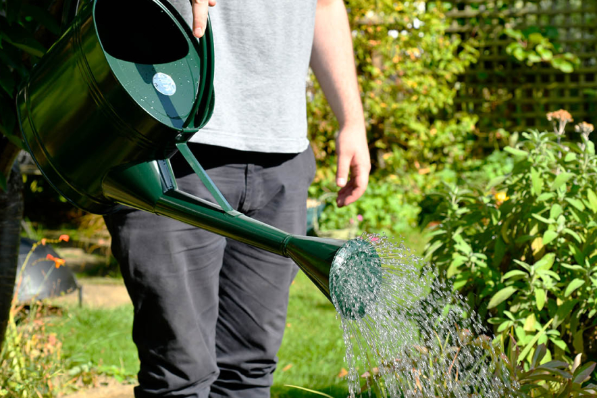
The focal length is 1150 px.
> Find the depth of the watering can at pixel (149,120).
It's about 1.7 m away.
